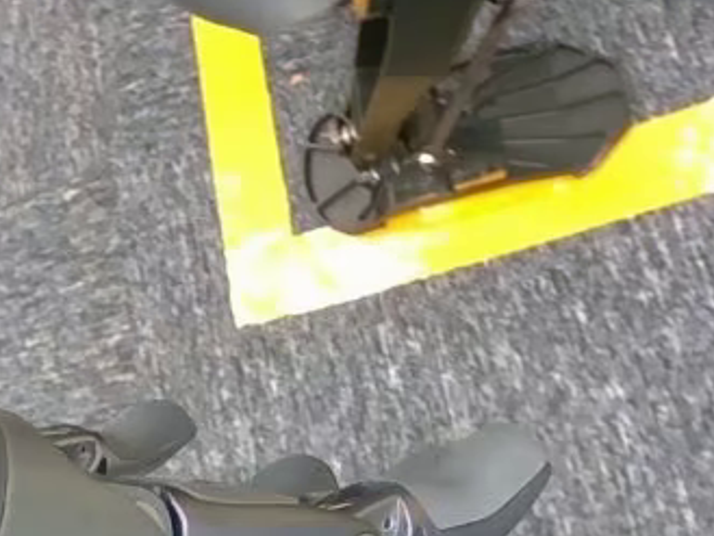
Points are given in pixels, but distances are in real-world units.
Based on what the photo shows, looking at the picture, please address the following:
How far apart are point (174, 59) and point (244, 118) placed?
106 millimetres

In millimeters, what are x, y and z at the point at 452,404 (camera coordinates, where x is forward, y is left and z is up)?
(712, -70, -101)

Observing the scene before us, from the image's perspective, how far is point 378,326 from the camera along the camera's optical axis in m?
0.75

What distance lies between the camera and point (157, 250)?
0.84 meters

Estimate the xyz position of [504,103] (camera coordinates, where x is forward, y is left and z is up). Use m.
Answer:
(0.715, -0.110, 0.126)

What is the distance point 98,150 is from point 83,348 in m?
0.19

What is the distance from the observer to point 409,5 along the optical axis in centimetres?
48.0

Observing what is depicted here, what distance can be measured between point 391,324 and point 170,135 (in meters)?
0.29

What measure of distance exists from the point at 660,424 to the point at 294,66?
1.392 feet

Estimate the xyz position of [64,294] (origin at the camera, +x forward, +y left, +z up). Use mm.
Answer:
(873, 280, -24)

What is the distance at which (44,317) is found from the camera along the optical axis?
0.88m

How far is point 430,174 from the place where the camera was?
0.71 metres

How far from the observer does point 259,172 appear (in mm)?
815

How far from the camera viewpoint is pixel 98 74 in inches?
35.83

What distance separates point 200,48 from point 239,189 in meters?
0.15

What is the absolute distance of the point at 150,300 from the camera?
834 millimetres

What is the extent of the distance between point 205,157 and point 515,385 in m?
0.35

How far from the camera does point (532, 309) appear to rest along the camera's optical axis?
27.65 inches

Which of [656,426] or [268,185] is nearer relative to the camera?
[656,426]
